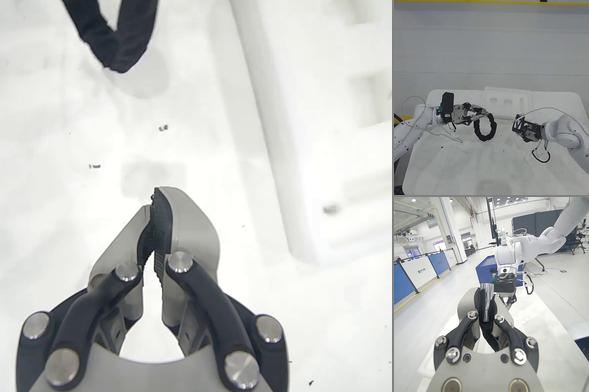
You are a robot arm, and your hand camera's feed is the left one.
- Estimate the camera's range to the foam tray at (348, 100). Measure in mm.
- The foam tray at (348, 100) sits about 249 millimeters away.
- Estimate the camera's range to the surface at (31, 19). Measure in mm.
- The surface at (31, 19) sits about 220 millimeters away.
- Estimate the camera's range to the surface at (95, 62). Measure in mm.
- The surface at (95, 62) sits about 233 millimeters away.
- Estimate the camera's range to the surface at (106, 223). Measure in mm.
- The surface at (106, 223) sits about 242 millimeters away.
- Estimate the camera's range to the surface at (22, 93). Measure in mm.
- The surface at (22, 93) sits about 222 millimeters away.
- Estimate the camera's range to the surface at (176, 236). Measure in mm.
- The surface at (176, 236) sits about 93 millimeters away.
